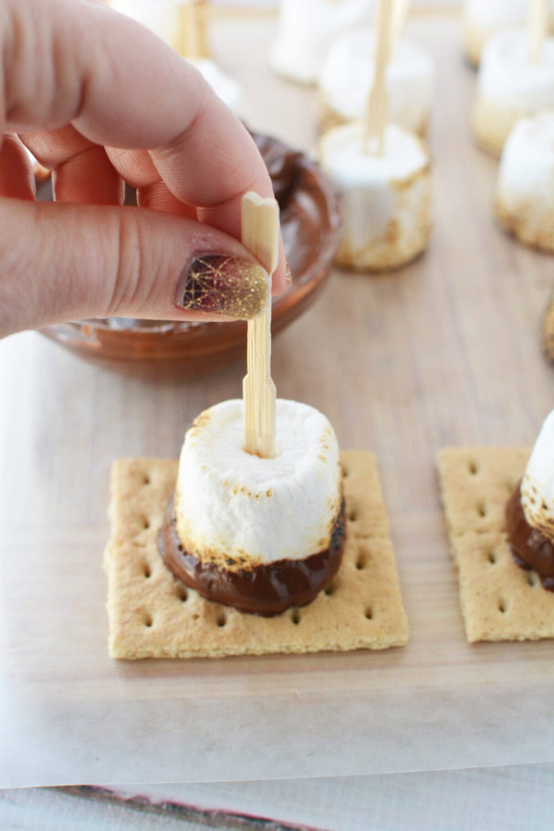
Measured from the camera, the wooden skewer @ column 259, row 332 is 24.6 centimetres away.
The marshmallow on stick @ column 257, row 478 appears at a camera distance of 26.1 centimetres.
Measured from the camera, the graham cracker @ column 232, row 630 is 27.5 centimetres away.
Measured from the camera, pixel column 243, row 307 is 23.3 centimetres away.
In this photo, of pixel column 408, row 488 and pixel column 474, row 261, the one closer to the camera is pixel column 408, row 488.
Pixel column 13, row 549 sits 29.5 centimetres from the camera.
